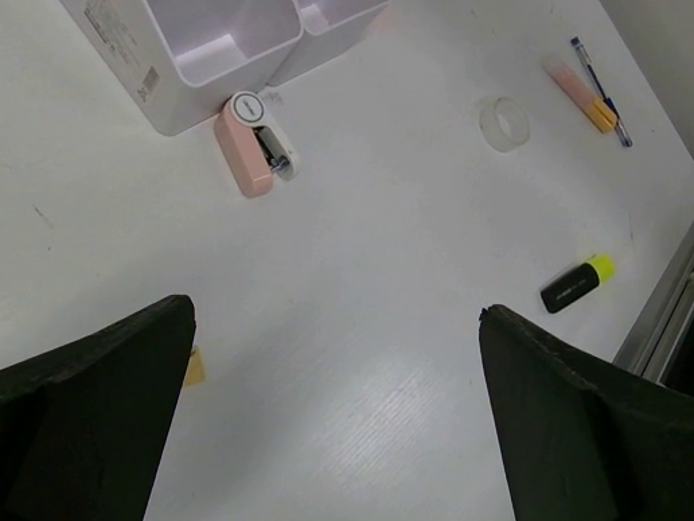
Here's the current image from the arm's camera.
Measured from the camera, is the blue pen located at <600, 90> farther than the containers located at <214, 20>? Reply YES or NO.
YES

Estimate the camera's range to point <389, 105>. Tell me briefly.
I'd estimate 45.7 cm.

How far is point <523, 57> from me, looking through this camera? Tell me briefly.
Looks like 57.8 cm.

what is distance of point <631, 26> to the camera
Tell me briefly.
The camera is 74.2 cm from point <631, 26>.

Checking: how far is the blue pen located at <600, 90> from the containers located at <214, 20>? Tell me briefly.
Roughly 49.9 cm in a straight line.

Compute the depth difference, point <529, 156> minus point <206, 16>. Tell me briefly.
20.2 cm farther.

Distance from point <529, 156> to point <523, 57>? Tell me briefly.
Roughly 12.6 cm.

